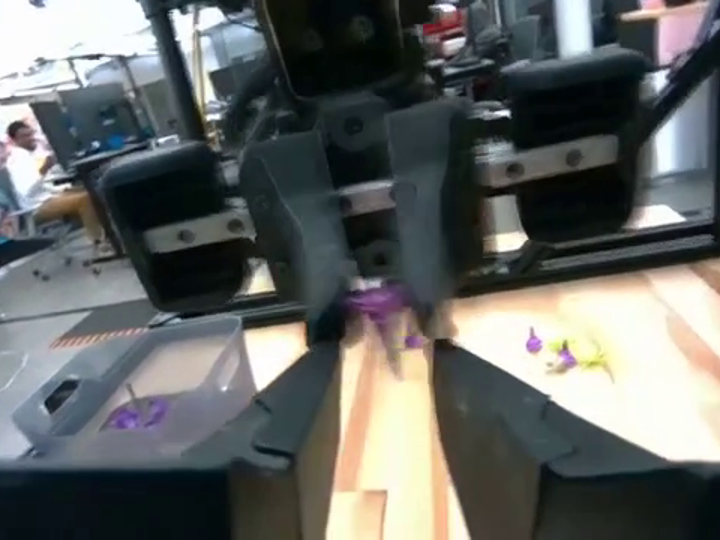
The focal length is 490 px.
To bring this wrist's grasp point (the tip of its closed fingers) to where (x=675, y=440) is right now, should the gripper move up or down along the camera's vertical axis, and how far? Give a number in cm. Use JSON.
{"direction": "down", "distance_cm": 9.6}

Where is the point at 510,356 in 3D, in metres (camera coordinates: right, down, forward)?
(0.142, 0.082, 0.464)

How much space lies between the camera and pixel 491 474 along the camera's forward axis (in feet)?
0.237

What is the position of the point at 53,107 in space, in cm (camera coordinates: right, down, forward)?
(-254.2, -134.7, 391.2)

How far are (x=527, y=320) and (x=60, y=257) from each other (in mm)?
5660

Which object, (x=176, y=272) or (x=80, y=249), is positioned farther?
(x=80, y=249)

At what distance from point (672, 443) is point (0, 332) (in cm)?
429.2

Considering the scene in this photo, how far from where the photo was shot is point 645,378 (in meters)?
0.394

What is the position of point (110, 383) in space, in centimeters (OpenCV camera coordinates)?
(-29.1, 13.2, 55.1)

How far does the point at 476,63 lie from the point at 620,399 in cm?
349.2

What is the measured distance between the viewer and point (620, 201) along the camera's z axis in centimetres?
17.2

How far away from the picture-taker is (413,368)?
482 mm

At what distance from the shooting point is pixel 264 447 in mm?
60

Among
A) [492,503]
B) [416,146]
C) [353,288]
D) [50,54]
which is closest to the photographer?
[492,503]

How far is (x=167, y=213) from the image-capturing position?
0.175 meters

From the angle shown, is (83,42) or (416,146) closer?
(416,146)

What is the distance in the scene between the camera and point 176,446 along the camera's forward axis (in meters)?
0.408

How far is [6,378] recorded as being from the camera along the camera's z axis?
272.4 cm

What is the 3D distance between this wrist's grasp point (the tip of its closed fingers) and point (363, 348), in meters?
0.431

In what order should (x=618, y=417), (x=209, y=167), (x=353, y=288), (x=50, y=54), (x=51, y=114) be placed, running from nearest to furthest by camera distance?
(x=353, y=288) < (x=209, y=167) < (x=618, y=417) < (x=51, y=114) < (x=50, y=54)

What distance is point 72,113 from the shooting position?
3.886 metres

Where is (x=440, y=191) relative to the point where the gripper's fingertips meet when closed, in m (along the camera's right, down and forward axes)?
(0.017, -0.043, 0.035)

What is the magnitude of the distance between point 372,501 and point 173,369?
337mm

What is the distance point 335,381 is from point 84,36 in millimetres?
5581

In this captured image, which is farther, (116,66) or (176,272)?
(116,66)

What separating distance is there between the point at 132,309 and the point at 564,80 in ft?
11.497

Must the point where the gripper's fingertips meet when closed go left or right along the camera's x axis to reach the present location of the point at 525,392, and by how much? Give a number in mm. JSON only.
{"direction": "right", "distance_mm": 20}
